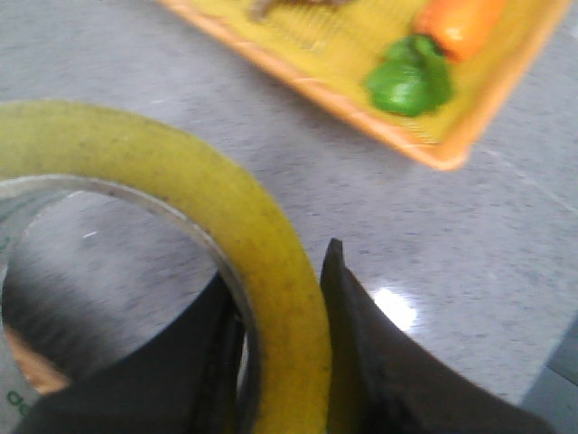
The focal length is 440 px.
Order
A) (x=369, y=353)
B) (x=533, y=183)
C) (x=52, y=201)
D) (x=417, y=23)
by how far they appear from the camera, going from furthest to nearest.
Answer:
1. (x=533, y=183)
2. (x=417, y=23)
3. (x=52, y=201)
4. (x=369, y=353)

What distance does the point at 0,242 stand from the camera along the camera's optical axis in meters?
0.129

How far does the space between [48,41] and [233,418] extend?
31.6 cm

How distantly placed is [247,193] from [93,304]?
23.0 centimetres

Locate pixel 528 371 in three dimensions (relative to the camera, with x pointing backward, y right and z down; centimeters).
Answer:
(-26.5, 14.2, 10.4)

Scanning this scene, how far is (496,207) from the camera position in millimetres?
285

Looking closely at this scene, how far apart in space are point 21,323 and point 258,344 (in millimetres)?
251

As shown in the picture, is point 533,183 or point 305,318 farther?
point 533,183

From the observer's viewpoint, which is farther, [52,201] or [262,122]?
[262,122]

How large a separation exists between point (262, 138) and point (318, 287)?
0.685 ft

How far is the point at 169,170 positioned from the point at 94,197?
0.229 metres

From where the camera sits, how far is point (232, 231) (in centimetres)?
9.2

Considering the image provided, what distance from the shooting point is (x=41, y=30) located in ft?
1.047

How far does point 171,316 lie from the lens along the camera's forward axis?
0.278 meters

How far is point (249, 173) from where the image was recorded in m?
0.294

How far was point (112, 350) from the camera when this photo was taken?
27.5 centimetres

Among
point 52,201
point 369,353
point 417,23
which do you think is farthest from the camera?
point 417,23

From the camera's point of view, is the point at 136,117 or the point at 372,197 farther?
the point at 372,197

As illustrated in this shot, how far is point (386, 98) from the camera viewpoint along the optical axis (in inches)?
10.00

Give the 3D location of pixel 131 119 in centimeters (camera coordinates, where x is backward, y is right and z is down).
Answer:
(-9.0, -3.2, -1.6)

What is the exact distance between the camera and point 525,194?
0.937 feet

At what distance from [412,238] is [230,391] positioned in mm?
213

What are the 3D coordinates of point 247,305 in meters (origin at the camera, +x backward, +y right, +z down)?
(-0.093, -0.009, 0.023)
